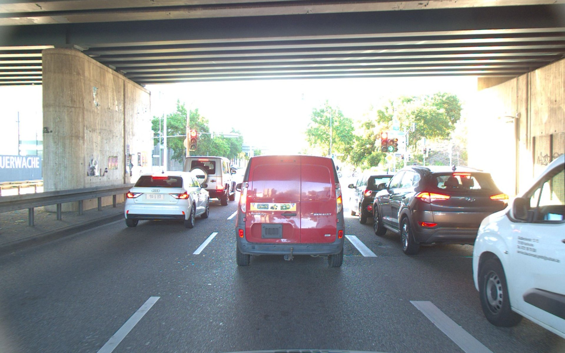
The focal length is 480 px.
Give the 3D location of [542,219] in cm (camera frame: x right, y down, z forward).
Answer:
(232, 40, 432)

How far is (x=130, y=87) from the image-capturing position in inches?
760

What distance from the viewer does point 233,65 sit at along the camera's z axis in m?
18.5

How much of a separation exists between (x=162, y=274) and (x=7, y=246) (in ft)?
10.9

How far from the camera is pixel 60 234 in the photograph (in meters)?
10.3

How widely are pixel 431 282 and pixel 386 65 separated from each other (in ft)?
42.7

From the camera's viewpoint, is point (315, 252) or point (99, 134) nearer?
point (315, 252)

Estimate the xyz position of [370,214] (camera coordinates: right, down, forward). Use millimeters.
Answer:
(2433, 1144, 13865)

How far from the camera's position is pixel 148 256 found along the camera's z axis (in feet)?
27.8

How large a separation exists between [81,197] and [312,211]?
7918mm

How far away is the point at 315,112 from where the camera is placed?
7506cm

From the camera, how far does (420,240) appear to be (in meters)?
8.63

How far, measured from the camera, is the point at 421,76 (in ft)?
66.8

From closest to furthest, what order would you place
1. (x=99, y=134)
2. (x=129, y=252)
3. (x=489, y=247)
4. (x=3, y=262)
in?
1. (x=489, y=247)
2. (x=3, y=262)
3. (x=129, y=252)
4. (x=99, y=134)

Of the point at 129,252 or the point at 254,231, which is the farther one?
the point at 129,252

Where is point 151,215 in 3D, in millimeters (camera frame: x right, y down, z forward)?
(-3390, 991, 11867)

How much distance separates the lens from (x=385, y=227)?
37.9 ft

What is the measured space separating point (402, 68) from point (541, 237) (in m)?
15.1

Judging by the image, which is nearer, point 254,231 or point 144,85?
point 254,231

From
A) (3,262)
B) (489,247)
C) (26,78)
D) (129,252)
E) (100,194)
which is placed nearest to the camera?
(489,247)

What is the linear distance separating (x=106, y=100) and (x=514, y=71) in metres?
15.7

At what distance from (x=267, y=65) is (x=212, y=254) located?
10781 millimetres

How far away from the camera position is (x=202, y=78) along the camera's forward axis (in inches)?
813
